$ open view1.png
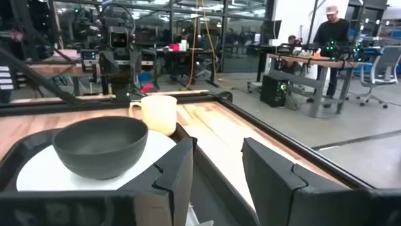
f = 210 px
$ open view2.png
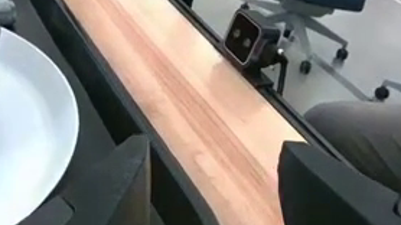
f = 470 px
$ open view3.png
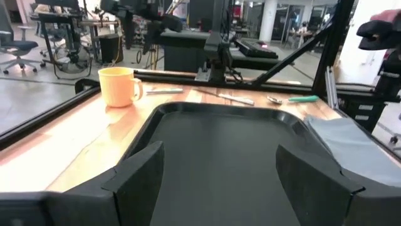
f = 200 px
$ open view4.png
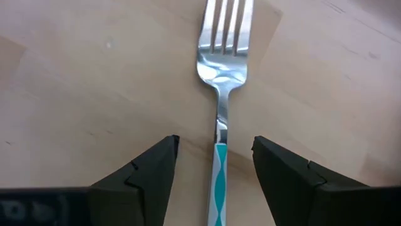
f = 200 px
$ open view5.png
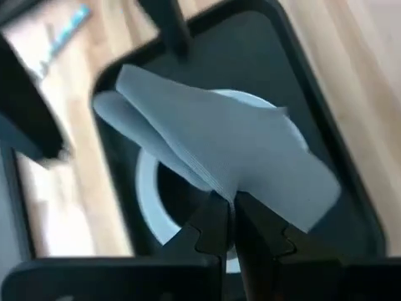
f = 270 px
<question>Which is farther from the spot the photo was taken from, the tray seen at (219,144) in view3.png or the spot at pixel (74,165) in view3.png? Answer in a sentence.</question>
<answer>Checking the tray seen at (219,144) in view3.png against the spot at pixel (74,165) in view3.png, the farther from the camera turns out to be the tray seen at (219,144) in view3.png.</answer>
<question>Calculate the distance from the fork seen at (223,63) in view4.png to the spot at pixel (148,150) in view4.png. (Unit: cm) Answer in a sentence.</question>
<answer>The distance of the fork seen at (223,63) in view4.png from the spot at pixel (148,150) in view4.png is about 6 cm.</answer>
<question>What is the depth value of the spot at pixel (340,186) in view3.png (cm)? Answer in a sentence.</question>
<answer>The distance between the lens and the spot at pixel (340,186) in view3.png is 6 cm.</answer>
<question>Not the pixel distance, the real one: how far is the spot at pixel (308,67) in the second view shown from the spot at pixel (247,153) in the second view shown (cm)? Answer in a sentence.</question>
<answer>The direct distance between the spot at pixel (308,67) in the second view shown and the spot at pixel (247,153) in the second view shown works out to 188 cm.</answer>
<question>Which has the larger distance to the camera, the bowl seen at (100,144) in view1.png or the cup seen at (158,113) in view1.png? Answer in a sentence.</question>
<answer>Looking at the bowl seen at (100,144) in view1.png and the cup seen at (158,113) in view1.png, the one further back is the cup.</answer>
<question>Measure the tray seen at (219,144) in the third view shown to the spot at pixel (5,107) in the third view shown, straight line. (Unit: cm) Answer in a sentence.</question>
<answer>Taking depth into account, the tray seen at (219,144) in the third view shown and the spot at pixel (5,107) in the third view shown are 288 cm apart.</answer>
